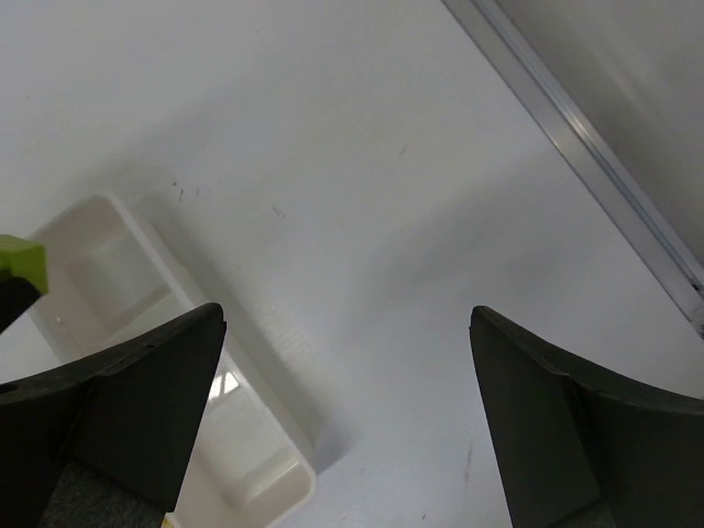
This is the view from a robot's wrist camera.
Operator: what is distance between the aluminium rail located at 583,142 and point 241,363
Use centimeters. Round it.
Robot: ~36 cm
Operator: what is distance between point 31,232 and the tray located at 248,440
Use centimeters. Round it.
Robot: ~26 cm
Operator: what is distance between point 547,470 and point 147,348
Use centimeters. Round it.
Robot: ~9 cm
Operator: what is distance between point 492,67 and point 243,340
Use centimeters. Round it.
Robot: ~32 cm
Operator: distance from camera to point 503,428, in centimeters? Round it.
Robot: ~12 cm
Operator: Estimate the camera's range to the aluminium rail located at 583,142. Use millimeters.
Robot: ~406 mm
